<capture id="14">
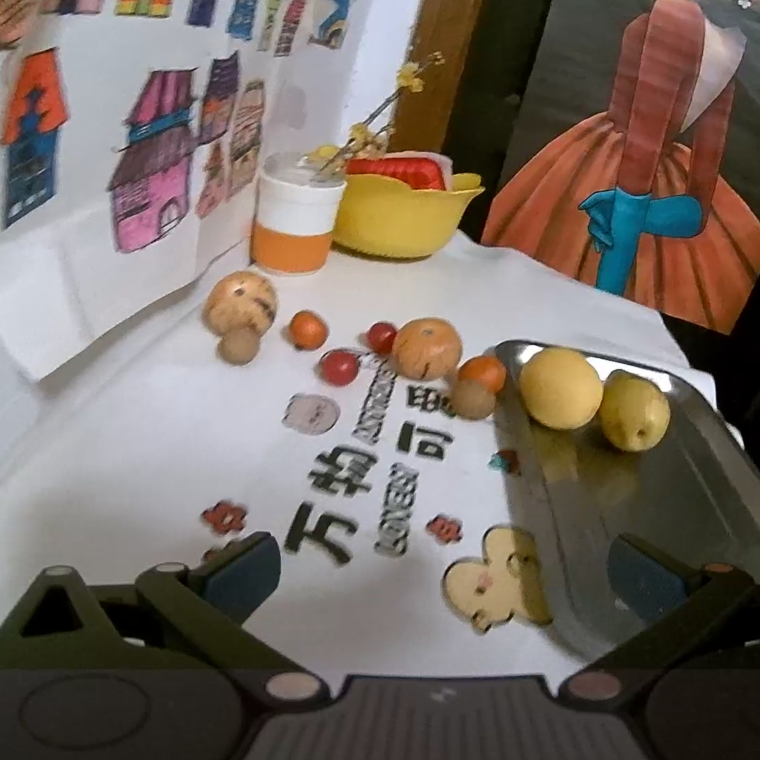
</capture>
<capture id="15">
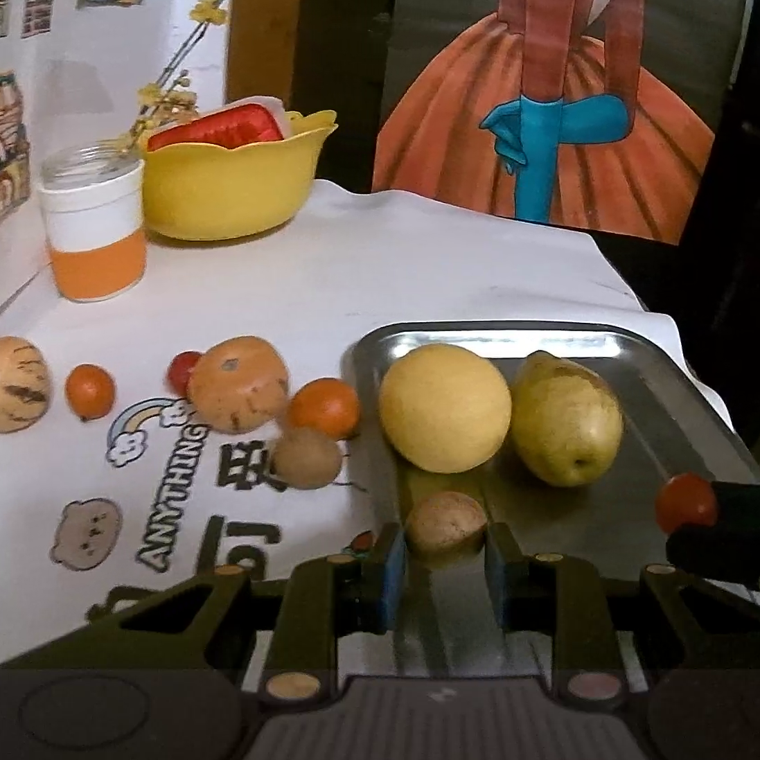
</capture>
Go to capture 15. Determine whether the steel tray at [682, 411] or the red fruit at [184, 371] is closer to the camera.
the red fruit
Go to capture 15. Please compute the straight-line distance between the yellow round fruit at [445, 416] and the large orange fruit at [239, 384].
0.091 m
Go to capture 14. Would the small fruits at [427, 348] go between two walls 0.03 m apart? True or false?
false
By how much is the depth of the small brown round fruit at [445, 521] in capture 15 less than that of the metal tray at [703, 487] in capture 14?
0.183 m
